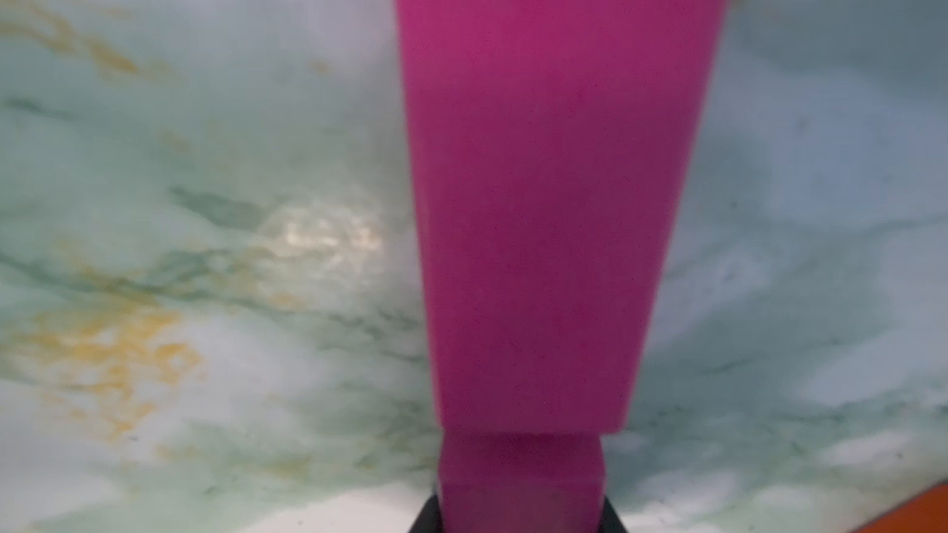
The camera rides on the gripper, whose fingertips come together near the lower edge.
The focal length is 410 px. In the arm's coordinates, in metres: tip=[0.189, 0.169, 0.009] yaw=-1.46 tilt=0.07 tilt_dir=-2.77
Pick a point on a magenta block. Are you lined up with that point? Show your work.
Magenta block: pixel (518, 529)
Spot straight below the gripper: (505, 519)
Error right in the picture ≈ 0.002 m
Error up in the picture ≈ 0.017 m (measured in the arm's xy plane; from this camera angle, the point appears below the landing spot)
Picture right, in the arm's axes = (cos(yaw), sin(yaw)) = (cos(-1.46), sin(-1.46)) = (0.111, -0.994)
Picture up, in the arm's axes = (-sin(yaw), cos(yaw)) = (0.994, 0.111)
Move = error right × picture right + error up × picture up = 0.002 × (0.111, -0.994) + 0.017 × (0.994, 0.111) = (0.017, 0.000) m
Target = tip + move = (0.189, 0.169) + (0.017, 0.000) = (0.206, 0.169) m
Distance to move = √(0.017² + 0.000²) = 0.017 m
Lined up (within 0.02 m)? 0.017 < 0.02, so yes
